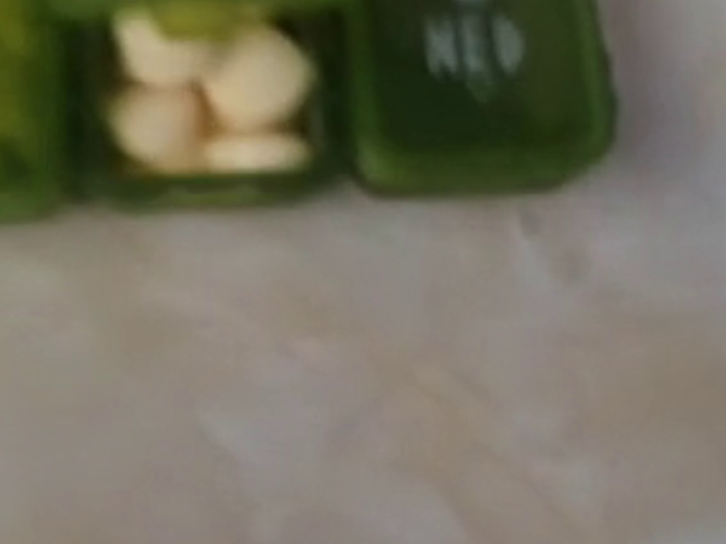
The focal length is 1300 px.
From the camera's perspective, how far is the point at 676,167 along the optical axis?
164mm

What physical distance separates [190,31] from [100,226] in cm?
4.0

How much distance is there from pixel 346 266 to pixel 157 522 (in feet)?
0.124

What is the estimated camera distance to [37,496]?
14.7 centimetres

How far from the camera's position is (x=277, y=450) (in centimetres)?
15.1

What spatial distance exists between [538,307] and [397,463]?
26 millimetres

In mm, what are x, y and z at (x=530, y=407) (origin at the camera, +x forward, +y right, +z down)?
(154, 20, 16)

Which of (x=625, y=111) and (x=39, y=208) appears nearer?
(x=39, y=208)

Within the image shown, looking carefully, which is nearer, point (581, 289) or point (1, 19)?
point (1, 19)

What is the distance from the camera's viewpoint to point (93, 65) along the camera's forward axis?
14.0cm

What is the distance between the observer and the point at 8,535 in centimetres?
14.6

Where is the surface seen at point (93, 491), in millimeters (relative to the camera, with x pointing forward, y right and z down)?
(148, -31, 25)

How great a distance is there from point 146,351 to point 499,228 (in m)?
0.045

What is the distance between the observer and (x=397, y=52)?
0.450 ft

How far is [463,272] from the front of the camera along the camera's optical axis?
158 millimetres

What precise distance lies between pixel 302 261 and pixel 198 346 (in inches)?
0.64

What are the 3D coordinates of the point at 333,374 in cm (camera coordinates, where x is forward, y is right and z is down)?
(15.4, -0.3, 1.2)

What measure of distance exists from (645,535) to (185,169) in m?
0.068

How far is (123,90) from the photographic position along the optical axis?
0.463 ft

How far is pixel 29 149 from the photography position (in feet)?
0.440
